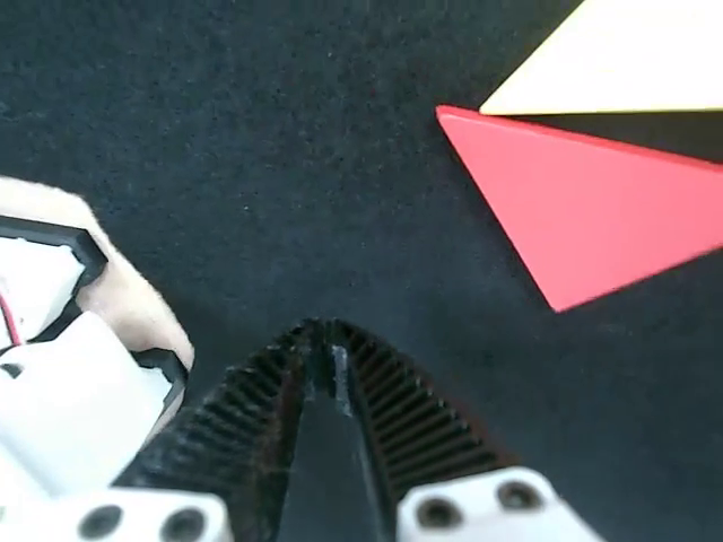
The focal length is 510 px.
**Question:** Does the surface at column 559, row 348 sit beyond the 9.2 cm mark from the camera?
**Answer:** Yep.

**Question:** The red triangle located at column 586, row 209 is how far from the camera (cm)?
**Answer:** 14.8 cm, roughly.

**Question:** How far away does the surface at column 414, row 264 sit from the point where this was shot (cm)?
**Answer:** 16.6 cm, roughly.

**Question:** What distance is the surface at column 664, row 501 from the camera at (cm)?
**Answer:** Its depth is about 20.9 cm.

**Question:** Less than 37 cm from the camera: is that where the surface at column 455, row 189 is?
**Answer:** Yep.

